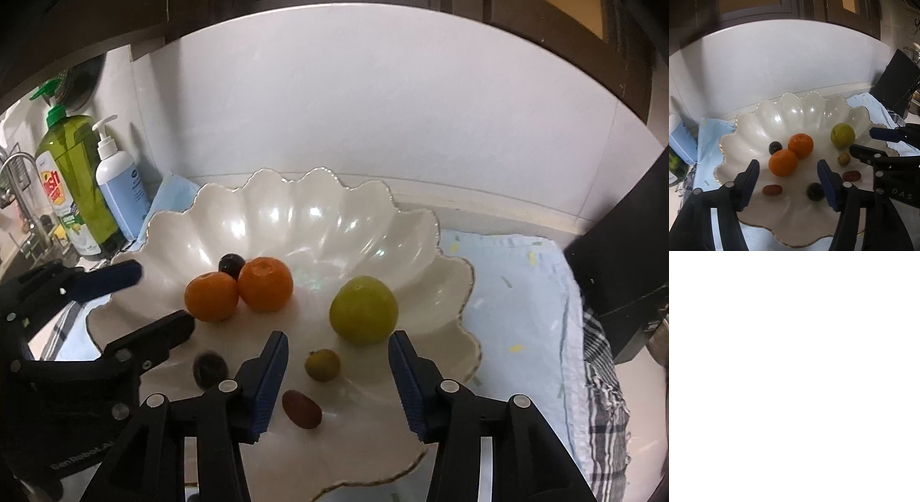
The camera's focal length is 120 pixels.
- How far off is the dark plum at column 816, row 191 from whoever took this picture?
- Roughly 14.4 centimeters.
- Calculate the distance from the white scalloped bowl at column 799, row 115 to the green fruit at column 842, row 134.
- Roughly 11.1 centimeters.
- Depth estimate for the white scalloped bowl at column 799, row 115, please.
- Roughly 27.1 centimeters.
- Is the separation between the green fruit at column 842, row 134 and the camera under 30 centimeters?
- Yep.
- Which lies at the greater depth: the spot at column 707, row 57 or the spot at column 767, row 75?
- The spot at column 767, row 75.
- Distance from camera to the spot at column 818, row 147: does it exceed 32 centimeters?
- Nope.
- Tell me the distance from the viewpoint to the spot at column 739, row 64.
- Roughly 19.8 centimeters.
